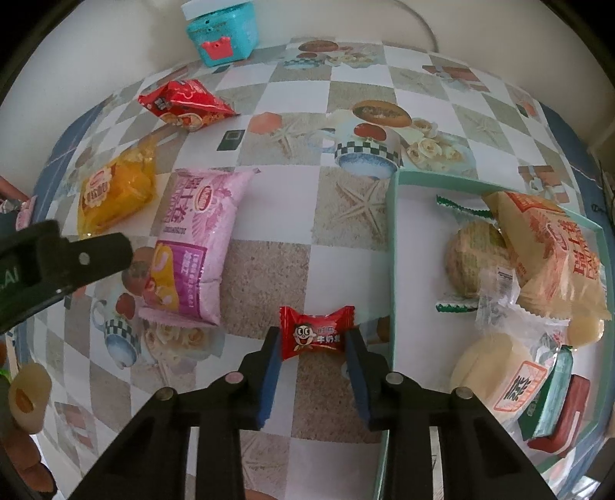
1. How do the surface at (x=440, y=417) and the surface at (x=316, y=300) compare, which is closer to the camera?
the surface at (x=440, y=417)
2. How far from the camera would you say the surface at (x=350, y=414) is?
~12.0 cm
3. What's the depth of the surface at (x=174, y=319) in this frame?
~12.0 cm
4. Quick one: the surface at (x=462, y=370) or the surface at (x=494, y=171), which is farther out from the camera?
the surface at (x=494, y=171)
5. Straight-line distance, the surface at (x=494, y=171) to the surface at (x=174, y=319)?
~27.1 cm
